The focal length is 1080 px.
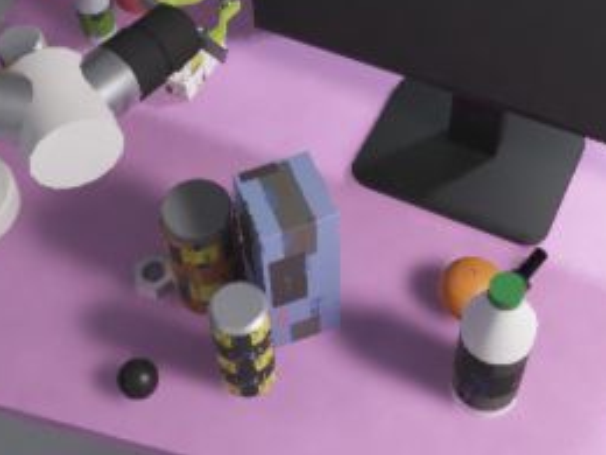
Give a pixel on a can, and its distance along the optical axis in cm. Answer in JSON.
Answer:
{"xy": [243, 339], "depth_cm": 93.5}

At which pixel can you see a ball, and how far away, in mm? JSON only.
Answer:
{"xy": [138, 379], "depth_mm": 1009}

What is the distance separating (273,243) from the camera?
910 millimetres

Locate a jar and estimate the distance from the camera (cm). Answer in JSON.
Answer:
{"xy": [201, 241], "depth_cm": 97.2}

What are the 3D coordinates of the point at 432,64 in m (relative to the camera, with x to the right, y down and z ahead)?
(0.130, -0.164, 1.083)

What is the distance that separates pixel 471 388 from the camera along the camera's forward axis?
0.979m

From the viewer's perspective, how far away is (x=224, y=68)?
126.8 cm

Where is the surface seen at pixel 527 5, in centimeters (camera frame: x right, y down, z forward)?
(20.2, -19.9, 96.4)

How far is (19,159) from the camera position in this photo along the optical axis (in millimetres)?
1202

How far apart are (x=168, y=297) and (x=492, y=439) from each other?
34.5 centimetres

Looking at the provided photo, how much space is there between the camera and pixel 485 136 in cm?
115.0

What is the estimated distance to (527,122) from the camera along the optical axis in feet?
3.926

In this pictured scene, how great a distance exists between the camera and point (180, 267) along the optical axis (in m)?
1.013

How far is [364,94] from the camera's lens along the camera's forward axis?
4.066 feet

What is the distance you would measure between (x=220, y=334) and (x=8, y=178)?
0.352m
